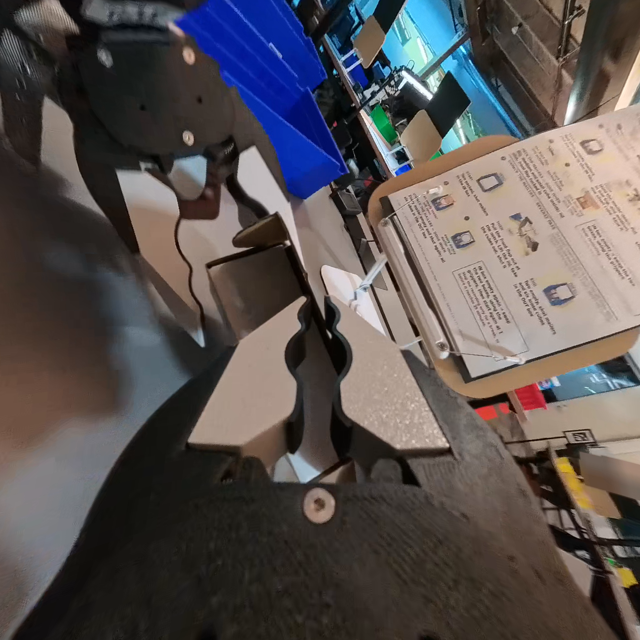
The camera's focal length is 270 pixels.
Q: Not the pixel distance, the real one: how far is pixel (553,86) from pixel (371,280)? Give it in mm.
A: 7271
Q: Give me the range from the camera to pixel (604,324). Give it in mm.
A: 316
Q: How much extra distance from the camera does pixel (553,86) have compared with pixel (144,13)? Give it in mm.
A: 4744
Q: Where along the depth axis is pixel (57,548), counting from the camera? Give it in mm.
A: 138
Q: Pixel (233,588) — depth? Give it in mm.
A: 41
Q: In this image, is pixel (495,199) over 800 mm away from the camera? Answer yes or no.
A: No
